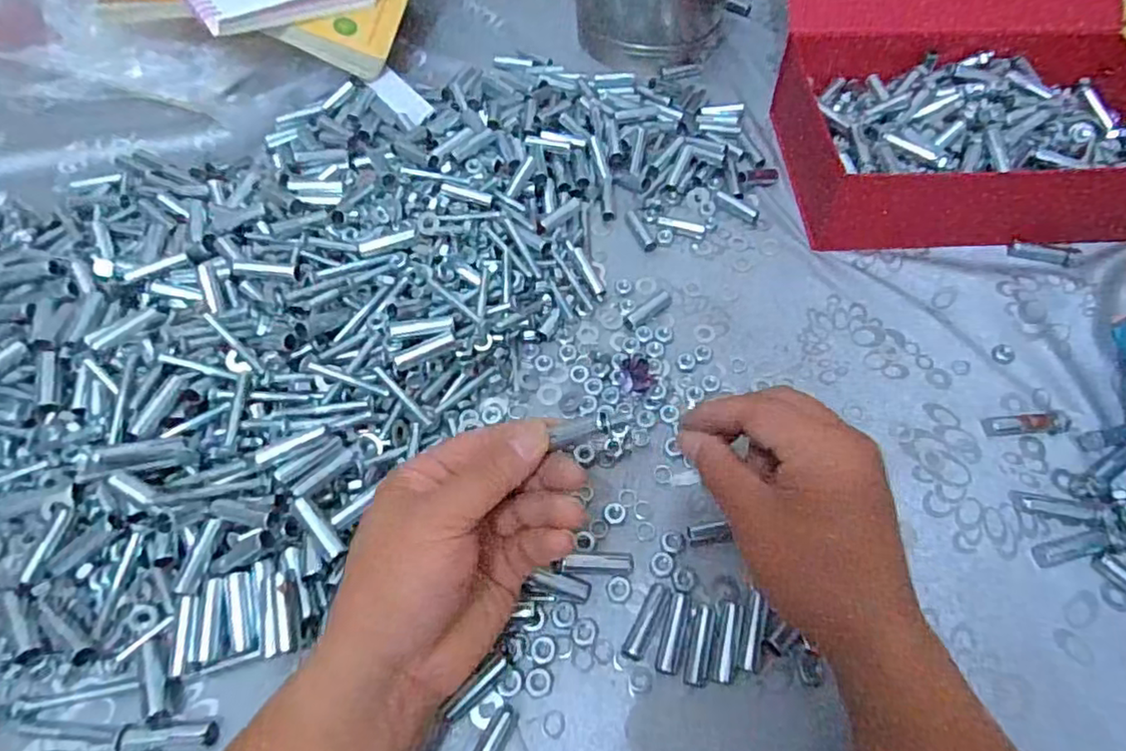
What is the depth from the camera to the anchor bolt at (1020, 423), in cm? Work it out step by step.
Edge pixels: (982, 426), (1068, 422)
Real size across the view ~ 5.7 cm
Apparent size = sqrt((1068 - 982)**2 + (426 - 422)**2) = 86 px
Focal length ~ 630 px
Depth = focal length * real size / apparent size = 630 * 5.7 / 86 = 41.8 cm
